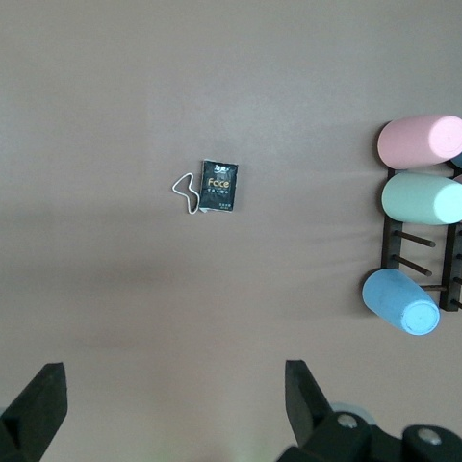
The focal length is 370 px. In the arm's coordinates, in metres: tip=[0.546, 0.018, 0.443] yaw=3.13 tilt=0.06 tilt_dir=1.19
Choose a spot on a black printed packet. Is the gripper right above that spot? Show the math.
Black printed packet: at (218, 185)
Spot straight below the gripper: (196, 223)
Gap right in the image ≈ 0.034 m
Gap up in the image ≈ 0.061 m
Image right, in the arm's axes = (cos(yaw), sin(yaw)) = (cos(3.13), sin(3.13)) = (-1.000, 0.012)
Image up, in the arm's axes = (-sin(yaw), cos(yaw)) = (-0.012, -1.000)
Move = gap right × image right + gap up × image up = 0.034 × (-1.000, 0.012) + 0.061 × (-0.012, -1.000) = (-0.035, -0.061) m
Target = tip + move = (0.546, 0.018) + (-0.035, -0.061) = (0.511, -0.043) m
Length of the move = √((-0.035)² + (-0.061)²) = 0.070 m
Lined up (within 0.02 m)? 0.070 ≥ 0.02, so no
